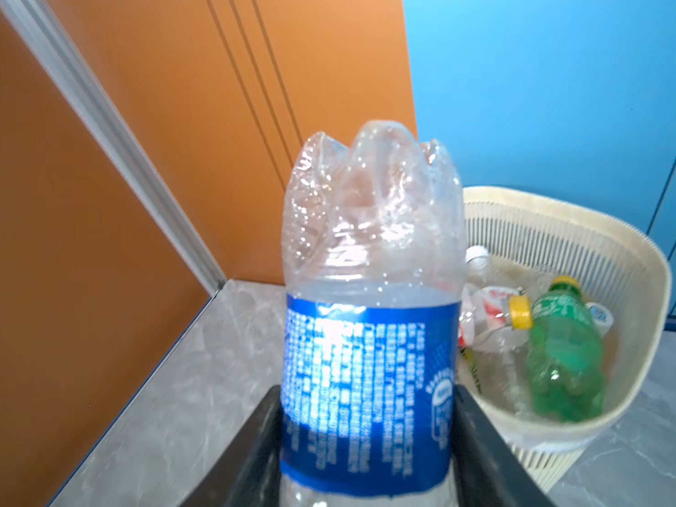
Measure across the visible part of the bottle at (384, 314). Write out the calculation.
Actual size ≈ 4.5 cm
Endpoints: (287, 313), (458, 315)
Apparent size = √((458 − 287)² + (315 − 313)²) = 171 px
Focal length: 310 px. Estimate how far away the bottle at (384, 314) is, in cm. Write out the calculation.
Distance = focal length × actual size ÷ apparent size = 310 × 4.5 ÷ 171 = 8.2 cm
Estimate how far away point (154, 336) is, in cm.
72.5
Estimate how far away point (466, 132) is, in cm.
43.8
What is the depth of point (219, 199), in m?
0.685
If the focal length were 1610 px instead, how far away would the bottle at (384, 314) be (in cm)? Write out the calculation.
Distance = focal length × actual size ÷ apparent size = 1610 × 4.5 ÷ 171 = 42.4 cm
